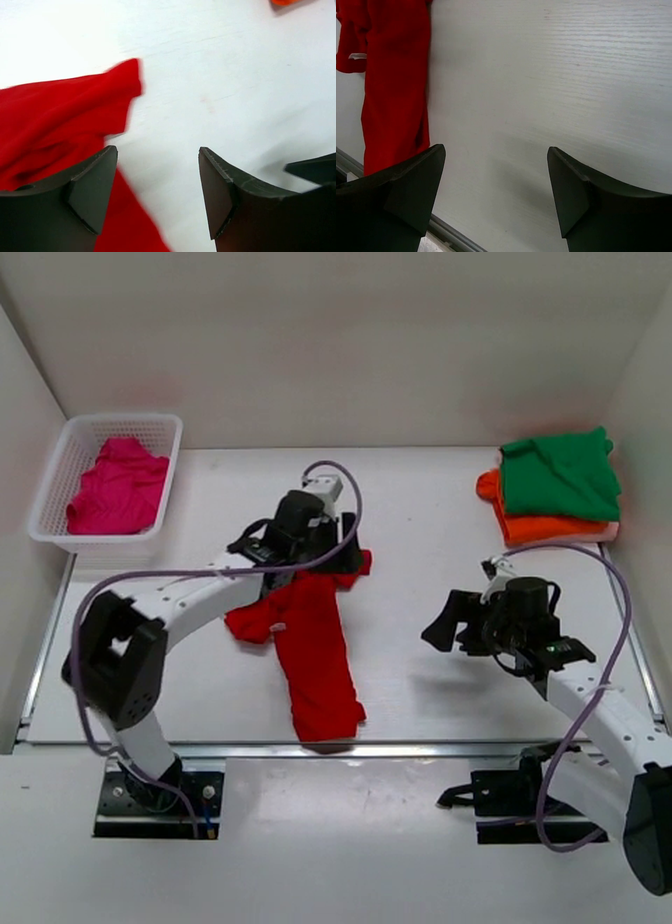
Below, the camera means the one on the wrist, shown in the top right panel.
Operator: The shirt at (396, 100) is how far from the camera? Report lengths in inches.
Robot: About 11.3 inches from the camera.
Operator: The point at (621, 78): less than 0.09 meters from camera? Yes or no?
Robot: no
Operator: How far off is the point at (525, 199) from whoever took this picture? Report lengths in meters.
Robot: About 0.227 meters from the camera.
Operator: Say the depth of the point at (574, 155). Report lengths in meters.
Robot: The point at (574, 155) sits about 0.196 meters away.
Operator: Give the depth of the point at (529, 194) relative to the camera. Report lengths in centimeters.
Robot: About 22.4 centimeters from the camera.
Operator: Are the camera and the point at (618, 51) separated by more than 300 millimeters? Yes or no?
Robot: no
